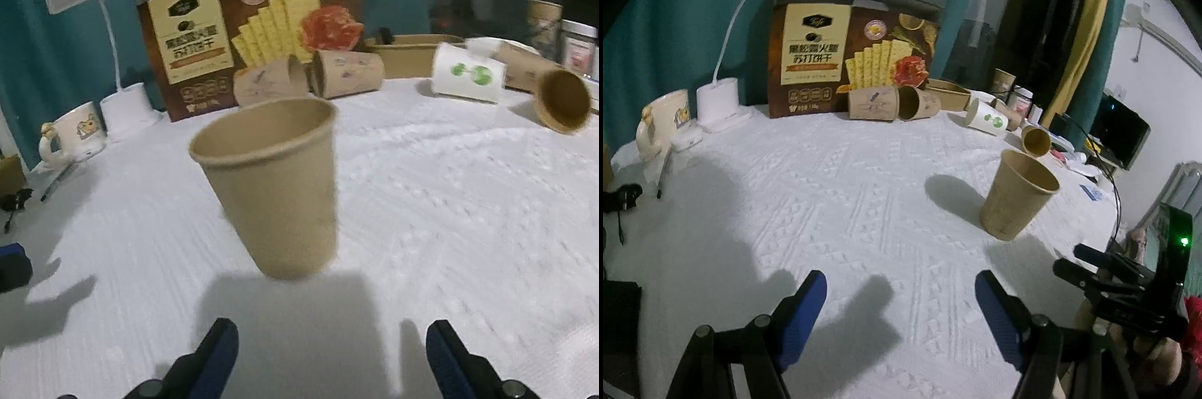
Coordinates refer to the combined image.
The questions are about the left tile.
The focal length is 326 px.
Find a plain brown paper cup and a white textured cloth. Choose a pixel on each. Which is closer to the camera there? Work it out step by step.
Plain brown paper cup: at (278, 185), depth ≈ 13.7 cm
White textured cloth: at (484, 222), depth ≈ 19.5 cm
Depths: 13.7 < 19.5
Answer: plain brown paper cup
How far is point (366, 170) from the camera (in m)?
0.260
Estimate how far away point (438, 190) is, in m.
0.227
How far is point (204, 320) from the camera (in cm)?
16.9
